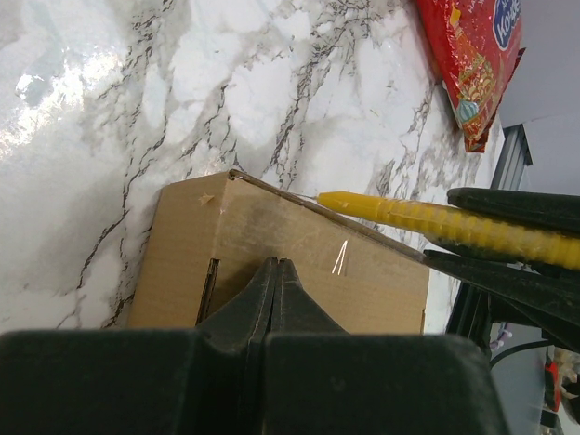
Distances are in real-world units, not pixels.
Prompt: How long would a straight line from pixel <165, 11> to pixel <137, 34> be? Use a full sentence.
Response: The 3D distance between pixel <165, 11> and pixel <137, 34> comes to 21 mm.

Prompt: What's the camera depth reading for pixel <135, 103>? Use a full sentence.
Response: The range from the camera to pixel <135, 103> is 164 mm.

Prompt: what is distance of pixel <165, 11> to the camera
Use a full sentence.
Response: Seen from the camera, pixel <165, 11> lies at a depth of 174 mm.

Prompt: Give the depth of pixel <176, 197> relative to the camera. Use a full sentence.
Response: Relative to the camera, pixel <176, 197> sits at a depth of 159 mm.

